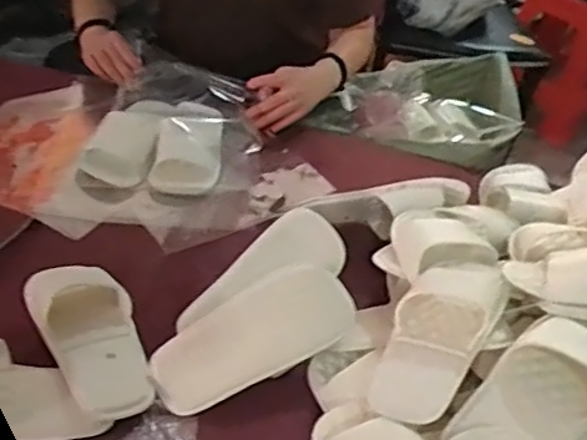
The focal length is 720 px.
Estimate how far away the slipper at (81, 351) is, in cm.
80.5
